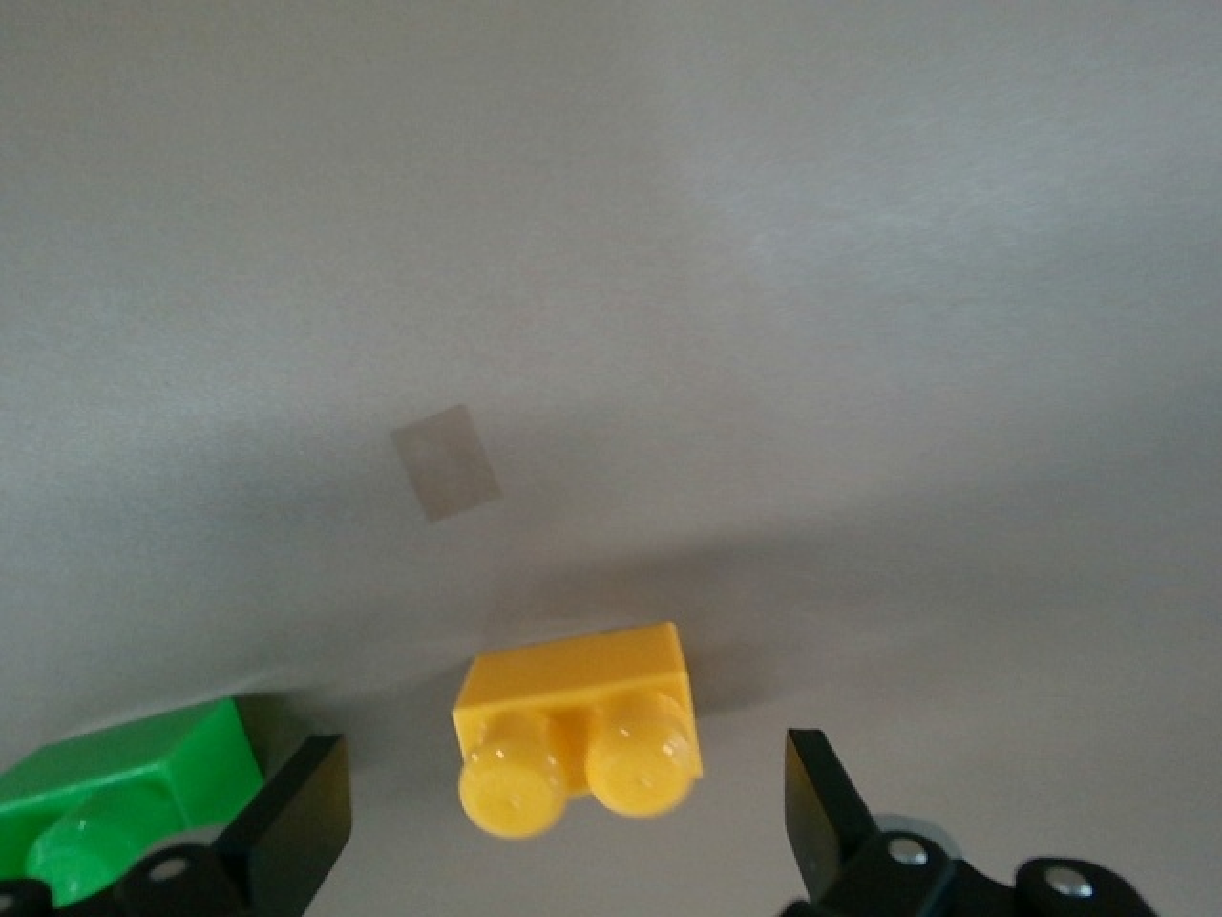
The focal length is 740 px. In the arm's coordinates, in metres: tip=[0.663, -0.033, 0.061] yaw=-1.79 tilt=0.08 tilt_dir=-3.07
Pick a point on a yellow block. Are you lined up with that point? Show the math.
Yellow block: at (579, 726)
Where the gripper would land: (576, 665)
Offset right in the picture: about 0.001 m
Offset up in the picture: about -0.013 m
Picture right, in the arm's axes = (cos(yaw), sin(yaw)) = (cos(-1.79), sin(-1.79)) = (-0.217, -0.976)
Picture up, in the arm's axes = (-sin(yaw), cos(yaw)) = (0.976, -0.217)
Move = offset right * picture right + offset up * picture up = 0.001 * (-0.217, -0.976) + (-0.013) * (0.976, -0.217) = (-0.013, 0.002) m
New position = tip + move = (0.663, -0.033) + (-0.013, 0.002) = (0.650, -0.031) m
Distance to move = sqrt((-0.013)^2 + 0.002^2) = 0.013 m
Lined up (within 0.02 m)? 0.013 < 0.02, so yes
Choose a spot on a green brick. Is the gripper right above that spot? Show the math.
Green brick: at (121, 791)
Where the gripper would land: (576, 665)
Offset right in the picture: about -0.120 m
Offset up in the picture: about -0.025 m
Picture right, in the arm's axes = (cos(yaw), sin(yaw)) = (cos(-1.79), sin(-1.79)) = (-0.217, -0.976)
Picture up, in the arm's axes = (-sin(yaw), cos(yaw)) = (0.976, -0.217)
Move = offset right * picture right + offset up * picture up = -0.120 * (-0.217, -0.976) + (-0.025) * (0.976, -0.217) = (0.002, 0.123) m
New position = tip + move = (0.663, -0.033) + (0.002, 0.123) = (0.665, 0.090) m
Distance to move = sqrt(0.002^2 + 0.123^2) = 0.123 m
Lined up (within 0.02 m)? 0.123 >= 0.02, so no
